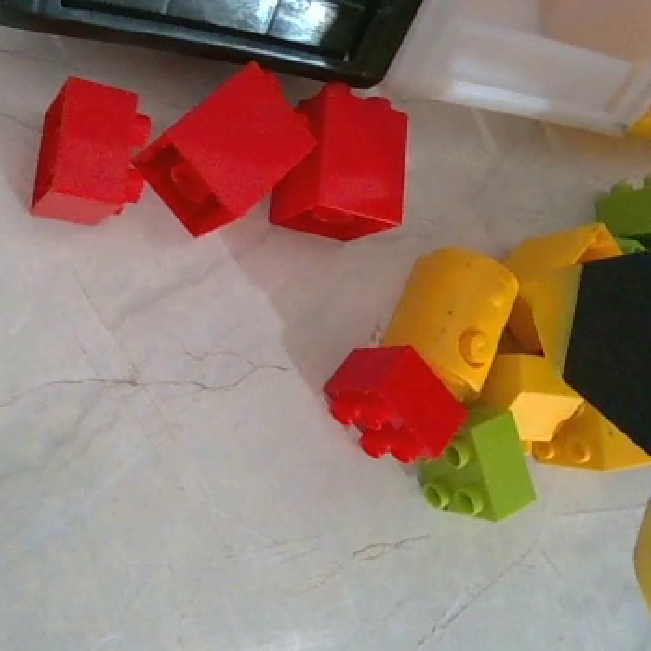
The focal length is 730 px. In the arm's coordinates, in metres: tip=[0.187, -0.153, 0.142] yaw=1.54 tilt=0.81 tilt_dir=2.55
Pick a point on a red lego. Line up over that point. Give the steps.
Red lego: pixel (343, 194)
Spot straight below the gripper: (43, 468)
Error right in the image: about 0.078 m
Error up in the image: about 0.078 m
Image right, in the arm's axes = (cos(yaw), sin(yaw)) = (cos(1.54), sin(1.54)) = (0.031, 1.000)
Image up, in the arm's axes = (-sin(yaw), cos(yaw)) = (-1.000, 0.031)
Move = error right * image right + error up * image up = 0.078 * (0.031, 1.000) + 0.078 * (-1.000, 0.031) = (-0.076, 0.080) m
Target = tip + move = (0.187, -0.153) + (-0.076, 0.080) = (0.111, -0.073) m
Distance to move = sqrt((-0.076)^2 + 0.080^2) = 0.110 m
Lined up to begin with (within 0.02 m)? 0.110 >= 0.02, so no
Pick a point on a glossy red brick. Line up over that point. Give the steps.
Glossy red brick: pixel (224, 157)
Spot straight below the gripper: (43, 468)
Error right in the image: about 0.037 m
Error up in the image: about 0.084 m
Image right, in the arm's axes = (cos(yaw), sin(yaw)) = (cos(1.54), sin(1.54)) = (0.031, 1.000)
Image up, in the arm's axes = (-sin(yaw), cos(yaw)) = (-1.000, 0.031)
Move = error right * image right + error up * image up = 0.037 * (0.031, 1.000) + 0.084 * (-1.000, 0.031) = (-0.083, 0.040) m
Target = tip + move = (0.187, -0.153) + (-0.083, 0.040) = (0.104, -0.113) m
Distance to move = sqrt((-0.083)^2 + 0.040^2) = 0.092 m
Lined up to begin with (within 0.02 m)? 0.092 >= 0.02, so no
